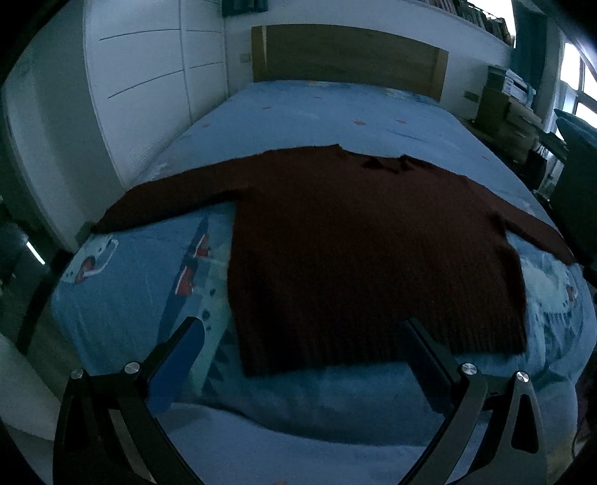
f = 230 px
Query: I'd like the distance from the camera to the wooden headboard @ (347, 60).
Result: 137.9cm
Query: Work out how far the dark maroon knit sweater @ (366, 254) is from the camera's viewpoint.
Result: 28.2cm
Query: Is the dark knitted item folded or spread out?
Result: Spread out flat
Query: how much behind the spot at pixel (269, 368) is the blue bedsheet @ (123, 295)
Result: 6.5cm
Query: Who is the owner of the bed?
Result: The owner of the bed cannot be determined from the photo.
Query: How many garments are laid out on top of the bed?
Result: There is one garment laid out on the bed.
